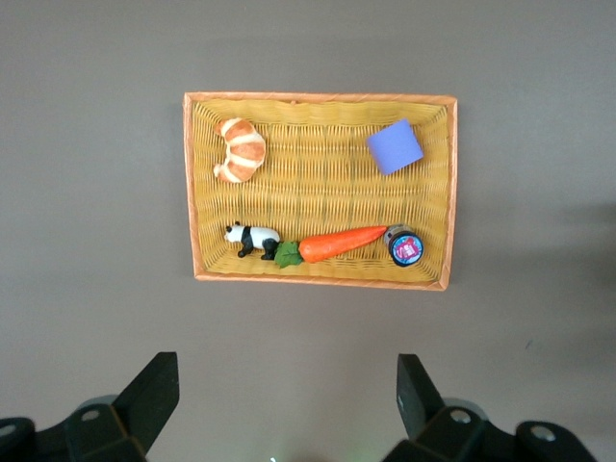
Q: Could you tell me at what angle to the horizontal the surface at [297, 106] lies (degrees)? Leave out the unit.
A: 62
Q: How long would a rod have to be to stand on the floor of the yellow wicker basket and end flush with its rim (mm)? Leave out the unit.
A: 64
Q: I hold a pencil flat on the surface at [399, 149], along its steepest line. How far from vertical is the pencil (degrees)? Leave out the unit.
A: 86
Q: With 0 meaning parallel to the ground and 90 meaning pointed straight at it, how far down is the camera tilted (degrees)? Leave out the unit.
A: 80
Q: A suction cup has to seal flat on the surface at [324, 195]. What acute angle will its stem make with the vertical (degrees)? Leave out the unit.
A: 1
